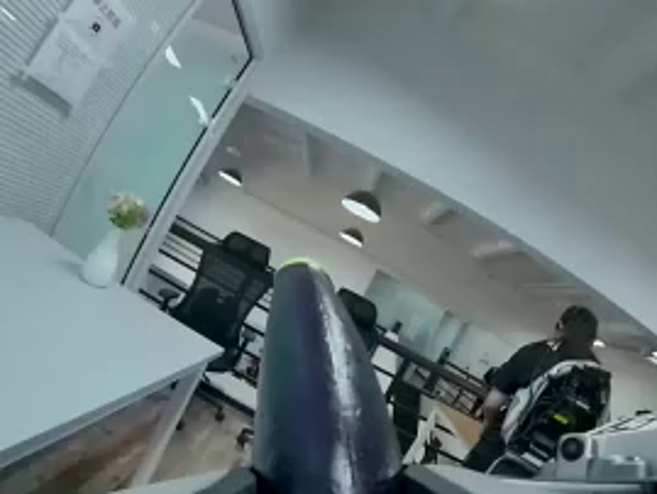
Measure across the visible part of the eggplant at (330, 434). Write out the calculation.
True size ≈ 4.1 cm
Edges: (255, 434), (394, 434)
Apparent size = 394 - 255 = 139 px
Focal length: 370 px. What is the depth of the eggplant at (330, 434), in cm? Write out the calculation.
Depth = focal length × true size / apparent size = 370 × 4.1 / 139 = 10.9 cm
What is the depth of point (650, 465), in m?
0.173
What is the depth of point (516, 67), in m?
2.821
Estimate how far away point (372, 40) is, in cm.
282.3
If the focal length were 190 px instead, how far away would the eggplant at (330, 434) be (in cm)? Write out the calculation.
Depth = focal length × true size / apparent size = 190 × 4.1 / 139 = 5.6 cm
